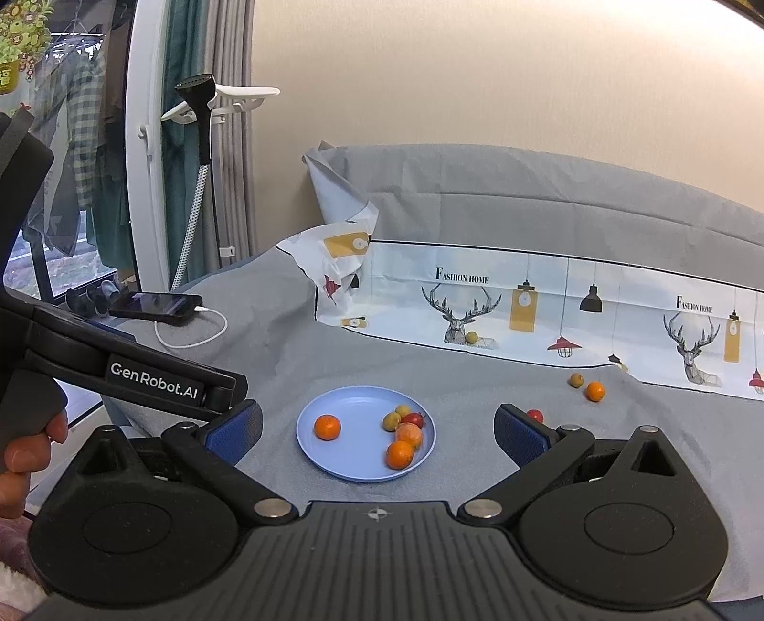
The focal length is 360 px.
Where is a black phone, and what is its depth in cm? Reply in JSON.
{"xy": [173, 309], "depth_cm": 47.0}
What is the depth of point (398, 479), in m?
0.423
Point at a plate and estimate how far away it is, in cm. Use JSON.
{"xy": [354, 455], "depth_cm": 45.8}
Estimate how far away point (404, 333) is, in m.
0.793
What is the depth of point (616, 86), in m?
0.648
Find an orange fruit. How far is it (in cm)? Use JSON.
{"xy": [399, 455], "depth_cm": 43.2}
